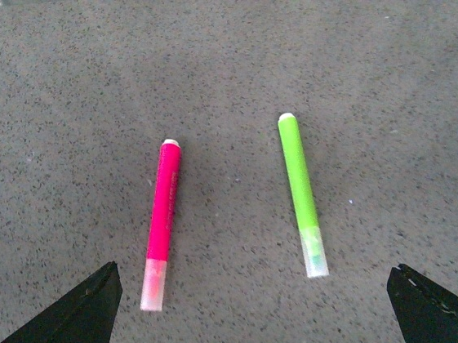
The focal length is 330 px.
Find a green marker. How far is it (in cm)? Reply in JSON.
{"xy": [314, 256], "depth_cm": 23.0}
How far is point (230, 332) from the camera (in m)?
0.226
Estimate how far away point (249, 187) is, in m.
0.258
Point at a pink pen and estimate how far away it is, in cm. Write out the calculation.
Pixel: (171, 151)
Opposite edges: (150, 311), (171, 140)
Apparent size = √((171 − 150)² + (311 − 140)²) = 172 px
Physical size ≈ 13.0 cm
Distance = focal length × physical size / apparent size = 330 × 13.0 / 172 = 24.9 cm
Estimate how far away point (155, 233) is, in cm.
23.7
